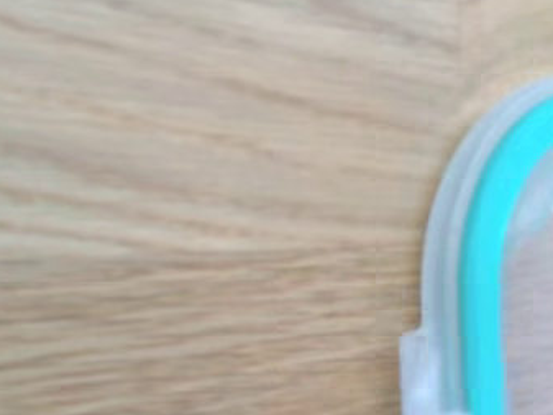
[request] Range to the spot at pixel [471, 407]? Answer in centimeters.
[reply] 15.0 centimeters
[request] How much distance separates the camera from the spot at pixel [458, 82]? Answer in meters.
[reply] 0.156 meters
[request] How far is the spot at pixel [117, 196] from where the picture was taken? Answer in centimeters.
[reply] 12.4 centimeters
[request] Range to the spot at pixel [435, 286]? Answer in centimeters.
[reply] 15.1 centimeters
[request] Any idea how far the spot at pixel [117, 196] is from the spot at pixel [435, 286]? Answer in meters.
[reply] 0.054 meters
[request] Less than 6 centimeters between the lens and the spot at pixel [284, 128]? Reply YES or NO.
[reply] NO
